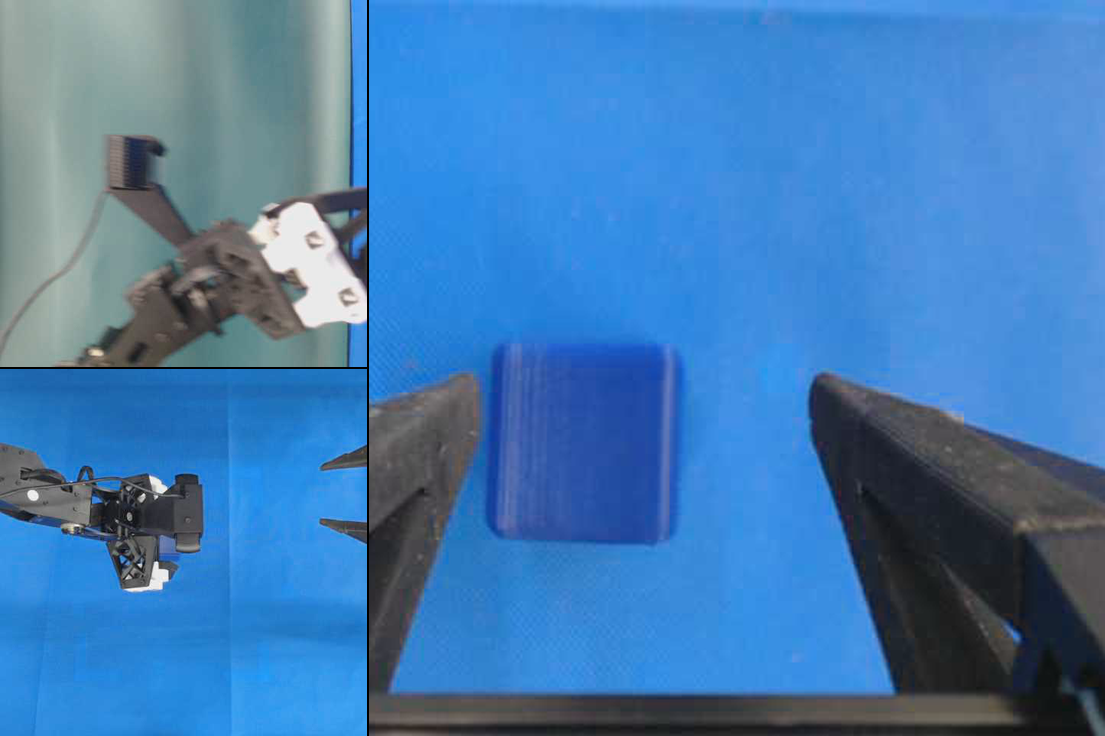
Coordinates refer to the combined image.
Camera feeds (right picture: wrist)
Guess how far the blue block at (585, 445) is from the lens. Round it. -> 8 inches
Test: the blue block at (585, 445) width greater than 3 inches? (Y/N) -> N
